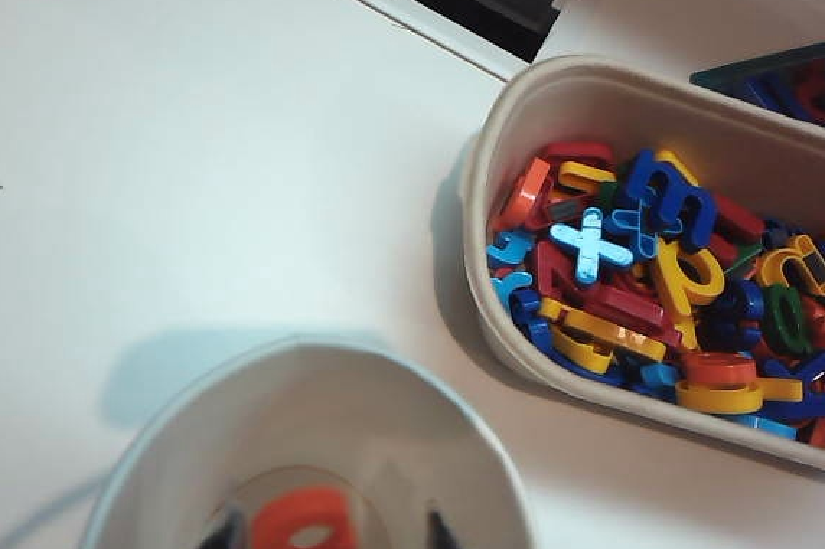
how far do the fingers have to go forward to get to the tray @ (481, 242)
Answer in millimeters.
93 mm
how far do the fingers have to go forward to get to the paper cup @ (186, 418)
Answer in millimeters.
20 mm
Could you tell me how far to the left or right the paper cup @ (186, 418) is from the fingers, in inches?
left by 1.1 in
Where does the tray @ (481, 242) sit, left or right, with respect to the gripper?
right
